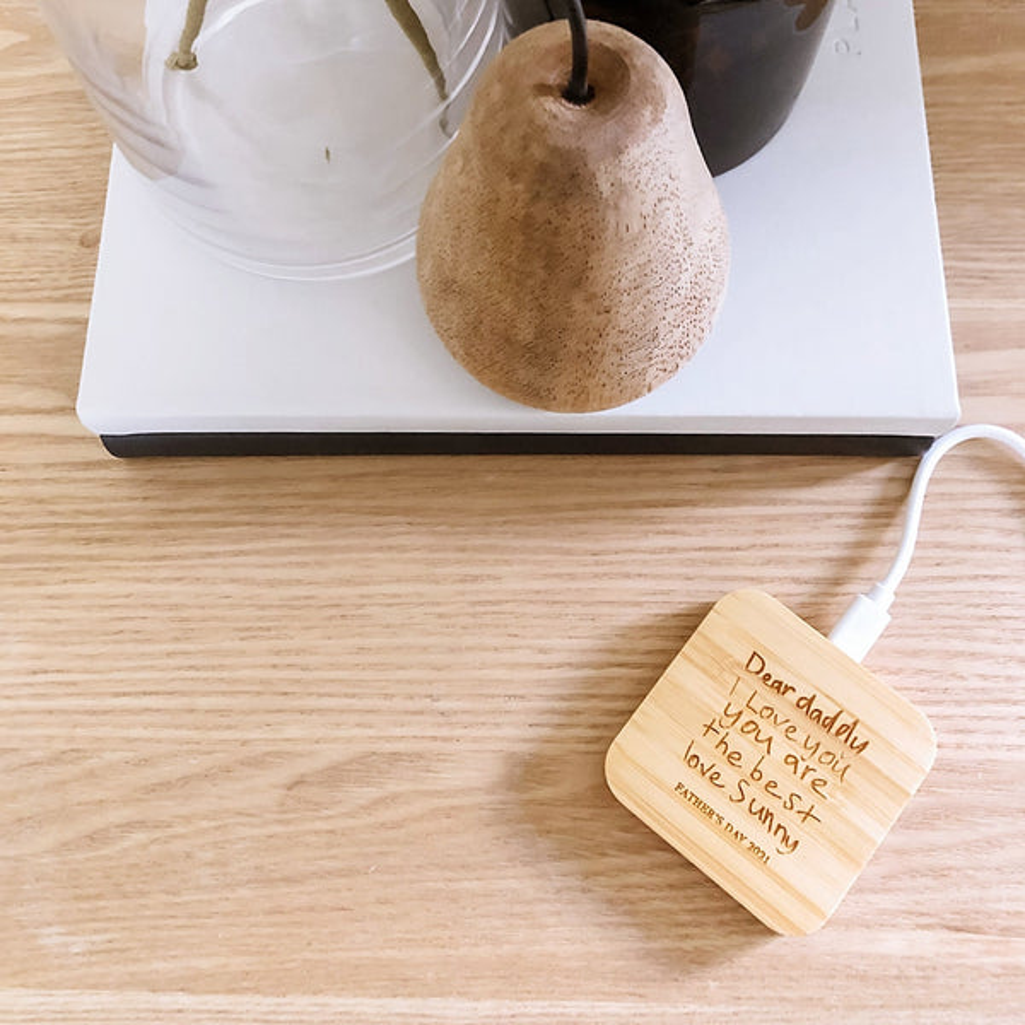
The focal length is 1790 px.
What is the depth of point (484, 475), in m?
0.650
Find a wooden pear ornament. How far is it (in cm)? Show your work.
Pixel: (574, 228)
Endpoints: (564, 409), (591, 23)
Span in the image = sqrt((591 - 564)^2 + (409 - 23)^2) = 387 px
Actual span ≈ 11.8 cm
Distance from the camera = focal length * actual span / span in the image = 1790 * 11.8 / 387 = 54.6 cm
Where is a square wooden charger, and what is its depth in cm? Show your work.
Pixel: (773, 759)
Endpoints: (697, 629), (844, 892)
Span in the image = sqrt((844 - 697)^2 + (892 - 629)^2) = 301 px
Actual span ≈ 10.0 cm
Distance from the camera = focal length * actual span / span in the image = 1790 * 10.0 / 301 = 59.5 cm
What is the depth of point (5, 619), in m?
0.636
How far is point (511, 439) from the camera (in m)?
0.642
